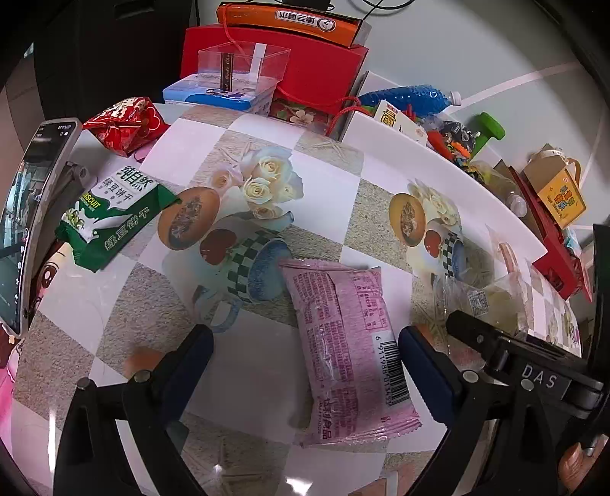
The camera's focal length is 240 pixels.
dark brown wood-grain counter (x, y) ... Not in the image
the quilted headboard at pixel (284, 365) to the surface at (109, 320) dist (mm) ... Not in frame
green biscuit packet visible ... Yes
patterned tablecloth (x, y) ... (324, 190)
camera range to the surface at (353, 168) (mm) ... 189
